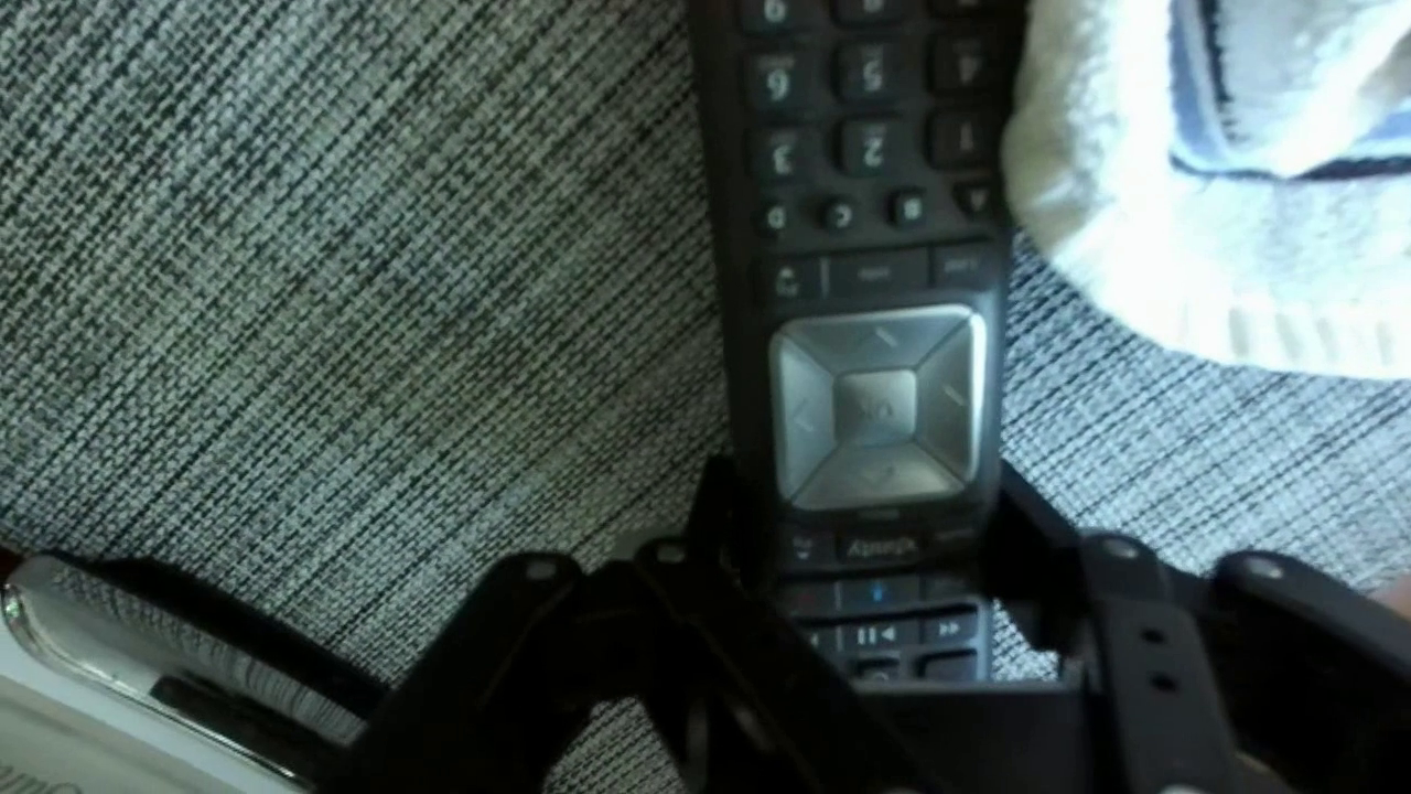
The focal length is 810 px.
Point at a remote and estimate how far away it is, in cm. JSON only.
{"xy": [850, 86], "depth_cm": 11.1}
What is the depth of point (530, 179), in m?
0.14
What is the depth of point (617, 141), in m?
0.14
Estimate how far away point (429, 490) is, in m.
0.17
